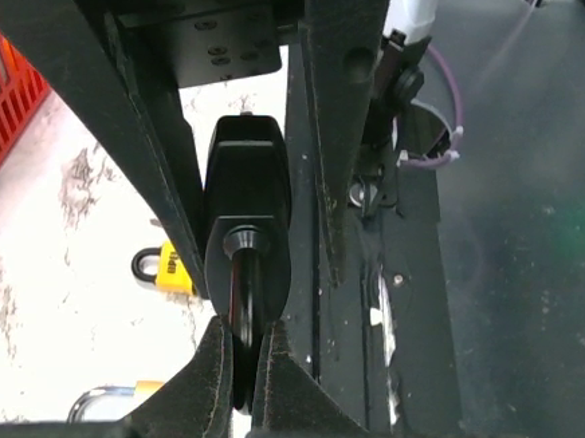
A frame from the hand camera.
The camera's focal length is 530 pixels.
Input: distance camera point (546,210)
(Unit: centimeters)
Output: Looks like 56.1 cm.
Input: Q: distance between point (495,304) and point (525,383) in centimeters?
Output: About 7.7 cm, straight-line.
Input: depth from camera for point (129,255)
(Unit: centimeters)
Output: 48.8 cm from the camera.
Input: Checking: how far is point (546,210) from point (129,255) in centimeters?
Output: Best guess: 42.9 cm.
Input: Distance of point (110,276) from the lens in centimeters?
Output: I'd say 47.4 cm.
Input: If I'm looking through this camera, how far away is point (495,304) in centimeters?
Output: 49.6 cm, roughly.
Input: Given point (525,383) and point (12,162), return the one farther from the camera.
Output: The farther one is point (12,162).
